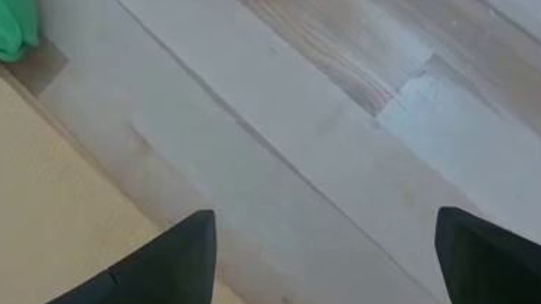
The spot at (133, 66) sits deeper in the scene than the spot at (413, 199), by 3.7 cm.
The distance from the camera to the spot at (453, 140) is 21.8 cm.
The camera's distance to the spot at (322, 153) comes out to 22.9 cm.
